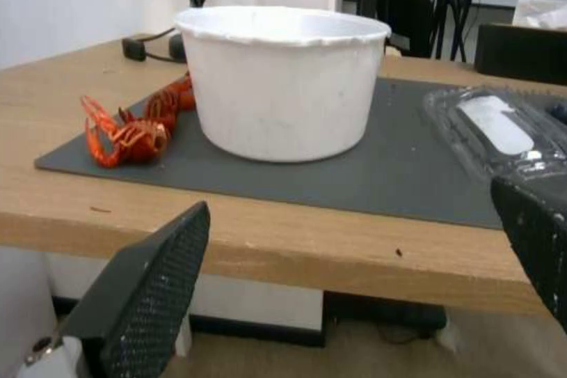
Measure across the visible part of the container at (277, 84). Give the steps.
Actual size ≈ 17.4 cm
Opposite edges: (192, 79), (373, 90)
Apparent size = √((373 − 192)² + (90 − 79)²) = 181 px
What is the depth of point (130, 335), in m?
0.07
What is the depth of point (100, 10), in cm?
85.2
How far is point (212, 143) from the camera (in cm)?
35.0
